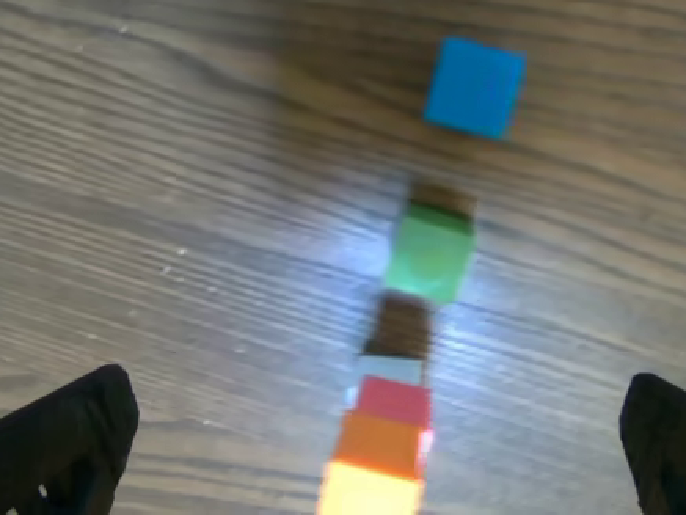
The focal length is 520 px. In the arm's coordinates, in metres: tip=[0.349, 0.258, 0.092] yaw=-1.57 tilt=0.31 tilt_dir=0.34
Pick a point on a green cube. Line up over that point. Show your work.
Green cube: pixel (434, 239)
Going straight down, the gripper lands at: (403, 280)
Gap right in the picture ≈ 0.010 m
Gap up in the picture ≈ 0.015 m
Picture right, in the arm's axes = (cos(yaw), sin(yaw)) = (cos(-1.57), sin(-1.57)) = (0.001, -1.000)
Picture up, in the arm's axes = (-sin(yaw), cos(yaw)) = (1.000, 0.001)
Move = gap right · picture right + gap up · picture up = 0.010 · (0.001, -1.000) + 0.015 · (1.000, 0.001) = (0.015, -0.010) m
Goal = tip + move = (0.349, 0.258) + (0.015, -0.010) = (0.364, 0.248) m
Length of the move = √(0.015² + (-0.010)²) = 0.018 m
Lined up before the move (within 0.02 m)? 0.018 < 0.02, so yes
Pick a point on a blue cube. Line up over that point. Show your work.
Blue cube: pixel (479, 69)
Going straight down, the gripper lands at: (403, 280)
Gap right in the picture ≈ 0.021 m
Gap up in the picture ≈ 0.070 m
Picture right, in the arm's axes = (cos(yaw), sin(yaw)) = (cos(-1.57), sin(-1.57)) = (0.001, -1.000)
Picture up, in the arm's axes = (-sin(yaw), cos(yaw)) = (1.000, 0.001)
Move = gap right · picture right + gap up · picture up = 0.021 · (0.001, -1.000) + 0.070 · (1.000, 0.001) = (0.070, -0.021) m
Goal = tip + move = (0.349, 0.258) + (0.070, -0.021) = (0.419, 0.237) m
Length of the move = √(0.070² + (-0.021)²) = 0.073 m
Lined up before the move (within 0.02 m)? 0.073 ≥ 0.02, so no
